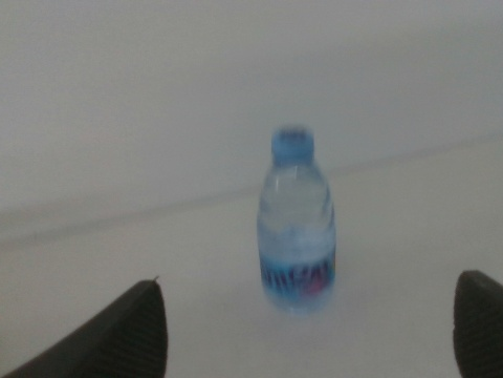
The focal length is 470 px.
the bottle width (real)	6.2 cm
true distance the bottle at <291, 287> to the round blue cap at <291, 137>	12.7 cm
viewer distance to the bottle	39.2 cm
